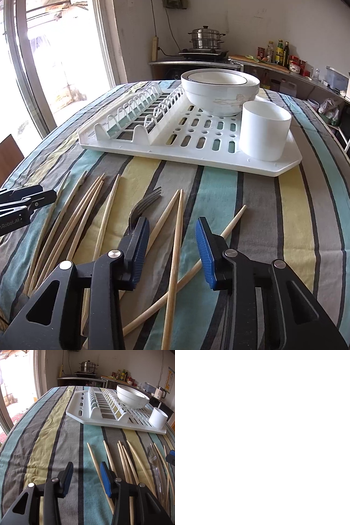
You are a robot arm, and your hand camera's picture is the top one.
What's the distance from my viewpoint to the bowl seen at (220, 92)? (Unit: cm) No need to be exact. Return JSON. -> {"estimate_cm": 23}
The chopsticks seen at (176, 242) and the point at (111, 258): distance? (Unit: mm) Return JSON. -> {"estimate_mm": 78}
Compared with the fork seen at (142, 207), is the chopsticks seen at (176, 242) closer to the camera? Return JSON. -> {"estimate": true}
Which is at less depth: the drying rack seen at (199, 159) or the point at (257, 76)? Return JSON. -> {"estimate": "drying rack seen at (199, 159)"}
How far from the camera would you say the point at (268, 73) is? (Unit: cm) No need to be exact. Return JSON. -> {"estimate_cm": 103}
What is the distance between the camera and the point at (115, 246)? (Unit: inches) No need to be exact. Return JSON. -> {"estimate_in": 6}
